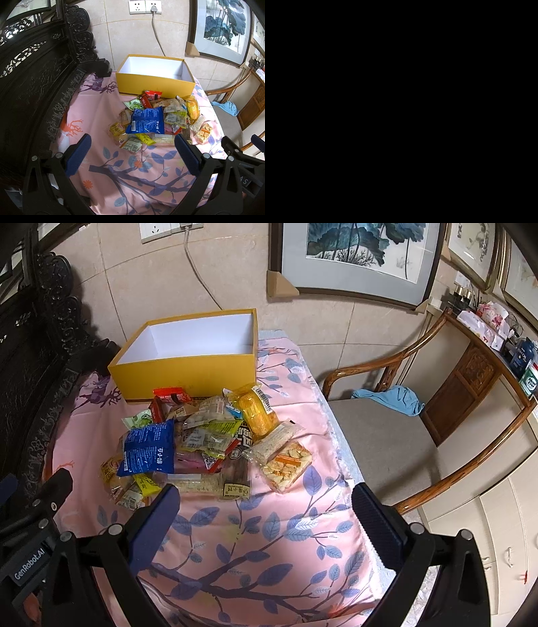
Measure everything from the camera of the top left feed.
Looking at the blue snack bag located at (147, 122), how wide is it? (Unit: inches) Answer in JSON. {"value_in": 3.9}
